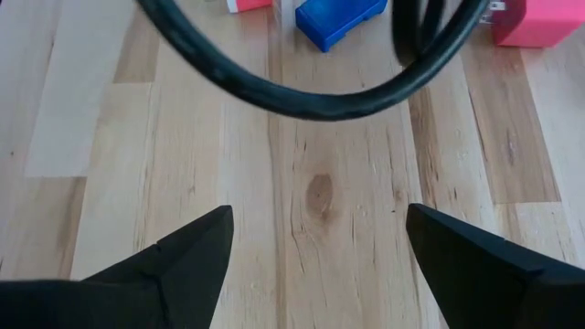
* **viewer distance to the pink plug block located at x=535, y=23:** 8 inches
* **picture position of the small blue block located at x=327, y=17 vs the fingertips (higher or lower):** higher
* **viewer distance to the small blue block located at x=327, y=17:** 8 inches
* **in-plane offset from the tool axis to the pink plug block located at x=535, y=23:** 6 inches right, 3 inches up
